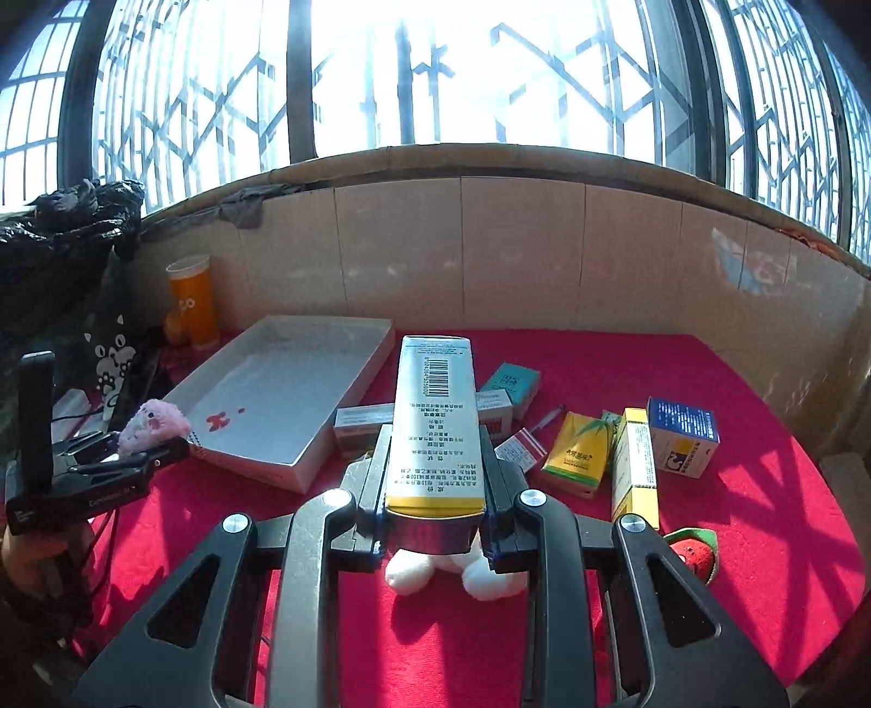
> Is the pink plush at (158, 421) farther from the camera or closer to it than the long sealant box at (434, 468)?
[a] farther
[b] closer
[a] farther
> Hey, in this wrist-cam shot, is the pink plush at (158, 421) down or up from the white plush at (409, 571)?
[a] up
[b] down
[a] up
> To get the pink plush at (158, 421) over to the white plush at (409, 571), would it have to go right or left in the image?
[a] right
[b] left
[a] right
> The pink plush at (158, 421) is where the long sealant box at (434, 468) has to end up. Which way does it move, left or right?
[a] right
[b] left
[b] left
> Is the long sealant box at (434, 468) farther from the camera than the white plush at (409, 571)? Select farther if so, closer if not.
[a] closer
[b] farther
[a] closer
